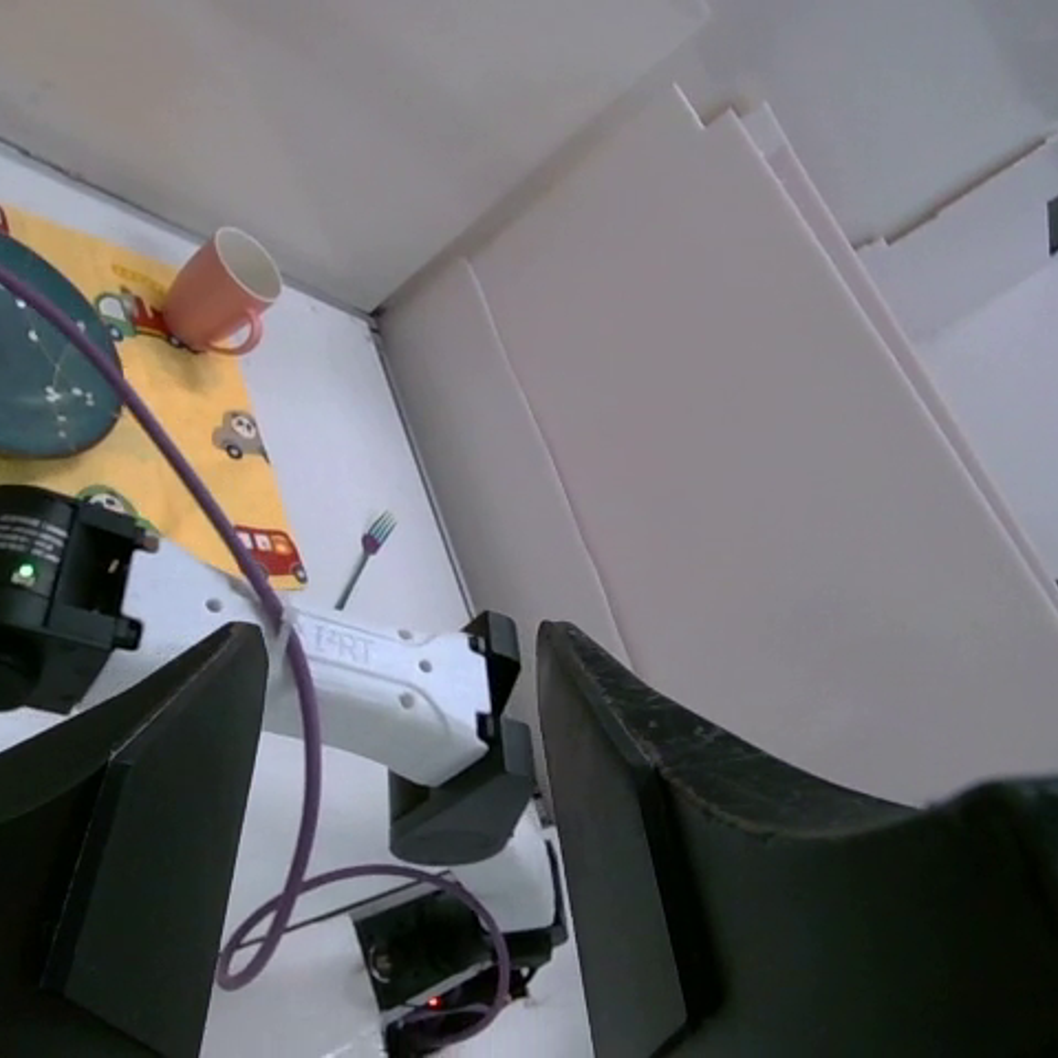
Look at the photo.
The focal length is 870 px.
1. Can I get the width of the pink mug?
9.0 cm
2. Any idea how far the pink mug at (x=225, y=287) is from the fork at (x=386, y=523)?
31.2 cm
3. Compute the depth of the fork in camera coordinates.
97.0 cm
